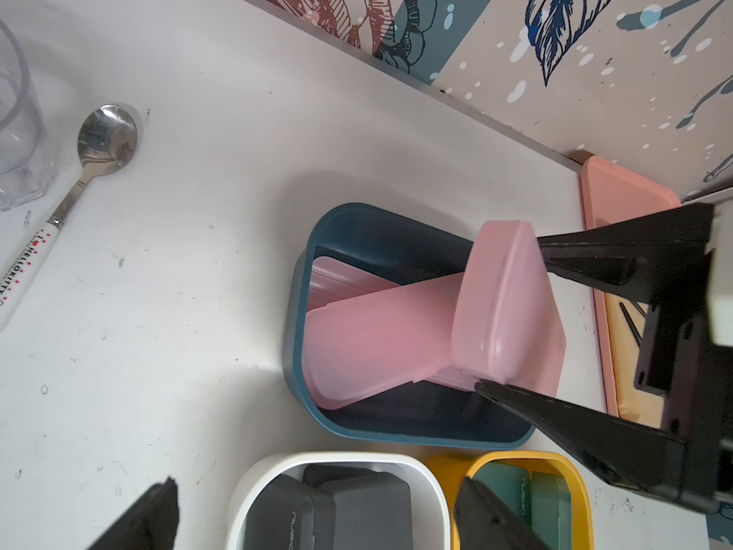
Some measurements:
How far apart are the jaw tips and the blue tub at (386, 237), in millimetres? 247
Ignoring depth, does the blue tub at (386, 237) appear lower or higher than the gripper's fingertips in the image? higher
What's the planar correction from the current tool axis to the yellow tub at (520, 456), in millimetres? right: 173, down: 159
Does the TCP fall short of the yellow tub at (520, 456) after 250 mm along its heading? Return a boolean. false
